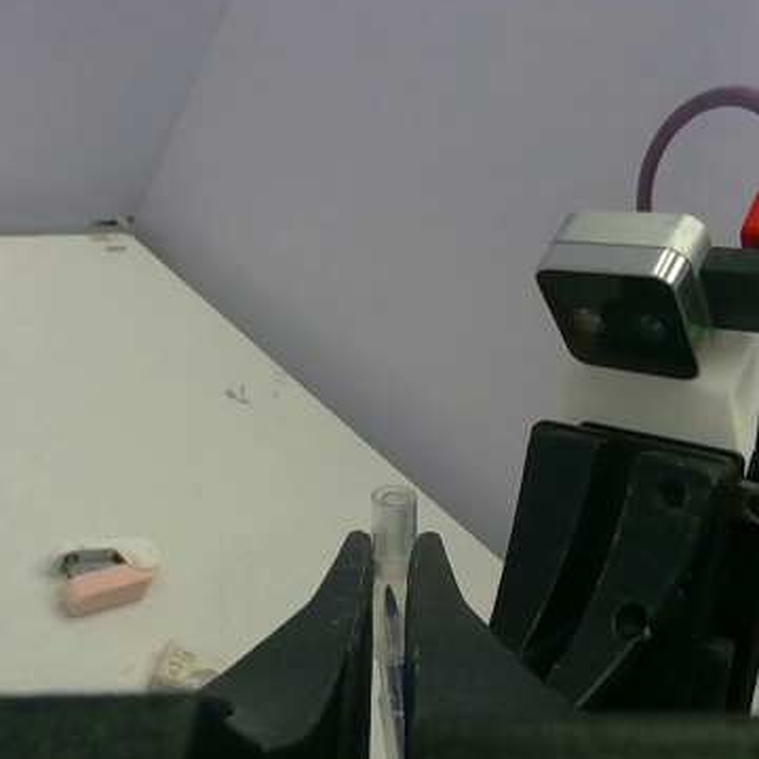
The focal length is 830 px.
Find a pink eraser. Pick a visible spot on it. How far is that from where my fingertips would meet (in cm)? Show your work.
Where the fingertips would meet: at (389, 591), depth ≈ 14.8 cm
Pink eraser: at (95, 591), depth ≈ 49.2 cm
Forward = object depth - fingertip depth = 49.2 - 14.8 = 34.4 cm
Right of the fingertips ≈ -19.6 cm
Down from the fingertips ≈ 5.7 cm
Distance = √(forward² + right² + down²) = √(34.4² + (-19.6)² + 5.7²) = 40.0 cm
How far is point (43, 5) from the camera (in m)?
0.679
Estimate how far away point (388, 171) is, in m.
0.817
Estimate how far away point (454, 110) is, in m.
0.777
